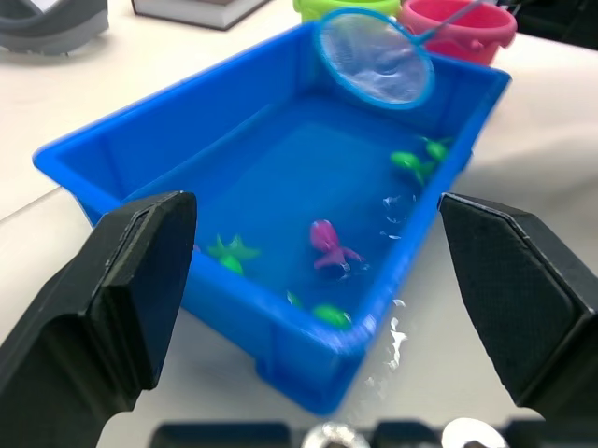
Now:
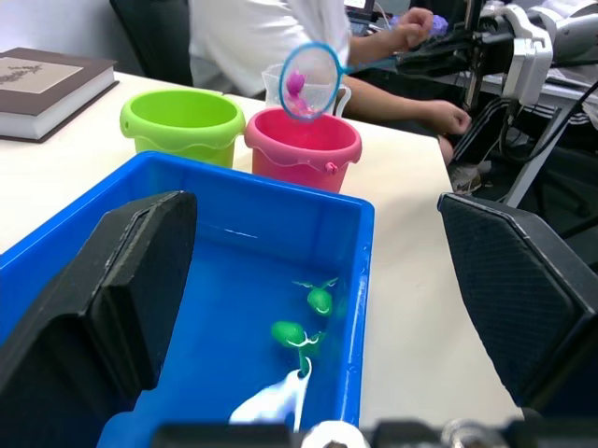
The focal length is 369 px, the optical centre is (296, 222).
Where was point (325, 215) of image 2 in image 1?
[460, 83]
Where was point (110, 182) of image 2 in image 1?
[284, 39]
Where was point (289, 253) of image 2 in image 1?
[419, 120]
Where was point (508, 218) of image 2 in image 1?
on the gripper
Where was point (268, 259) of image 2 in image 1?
[400, 125]
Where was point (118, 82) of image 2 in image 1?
out of view
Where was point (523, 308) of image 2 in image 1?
on the gripper
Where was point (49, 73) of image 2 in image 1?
out of view
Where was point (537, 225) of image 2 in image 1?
on the gripper
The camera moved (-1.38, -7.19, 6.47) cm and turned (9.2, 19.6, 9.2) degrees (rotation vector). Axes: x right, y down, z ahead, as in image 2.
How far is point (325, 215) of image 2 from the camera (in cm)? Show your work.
In image 1: (460, 83)
Lens distortion: small
Corrected for the turn = (460, 83) rotated by (-9.2, -19.6, -9.2) degrees = (304, 143)
Parallax in y = 143 - 215 = -72 px
Pixels from centre = 143 - 222 = -79 px
Depth = (focal length * move down - pixels from centre * move ahead) / parallax = (369 * (-7.19) - (-79) * 6.47) / (-72) = (-2653.11 - (-511.13)) / (-72) = -2141.98 / (-72) = 29.7 cm
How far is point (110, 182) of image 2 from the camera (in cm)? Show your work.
In image 1: (284, 39)
Lens distortion: small
Corrected for the turn = (284, 39) rotated by (-9.2, -19.6, -9.2) degrees = (130, 111)
Parallax in y = 111 - 182 = -71 px
Pixels from centre = 111 - 222 = -111 px
Depth = (focal length * move down - pixels from centre * move ahead) / parallax = (369 * (-7.19) - (-111) * 6.47) / (-71) = (-2653.11 - (-718.17)) / (-71) = -1934.94 / (-71) = 27.3 cm
